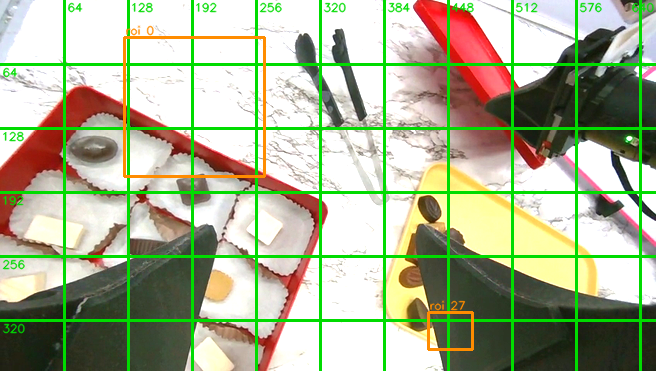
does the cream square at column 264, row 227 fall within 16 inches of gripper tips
Yep
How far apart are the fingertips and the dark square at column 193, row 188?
8.6 inches
